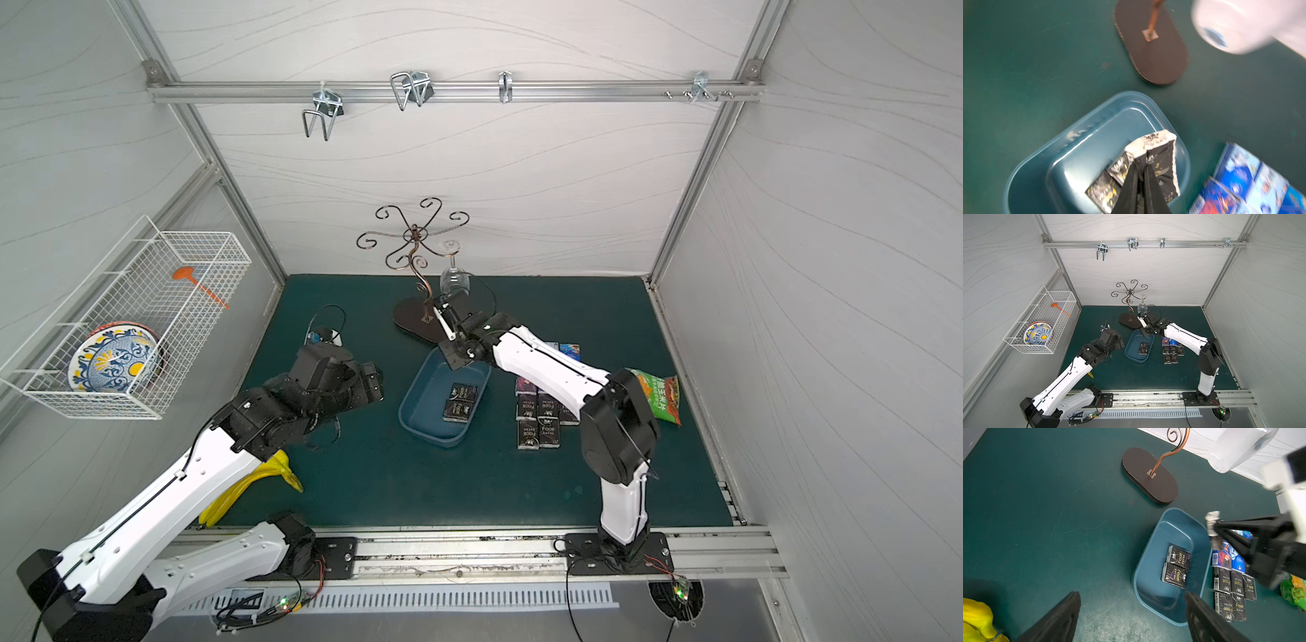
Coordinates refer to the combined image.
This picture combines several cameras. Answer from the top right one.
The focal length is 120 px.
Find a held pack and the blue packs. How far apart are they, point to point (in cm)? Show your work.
Held pack: at (1154, 146), depth ~ 9.6 cm
Blue packs: at (1237, 177), depth ~ 22.4 cm
Gap across the image ~ 20.0 cm
Depth gap = 22.4 - 9.6 = 12.8 cm
Distance = sqrt(gap across the image**2 + depth gap**2) = sqrt(20.0**2 + 12.8**2) = 23.7 cm
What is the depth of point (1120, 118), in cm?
25.4
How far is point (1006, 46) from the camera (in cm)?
26.5
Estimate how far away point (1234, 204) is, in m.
0.216
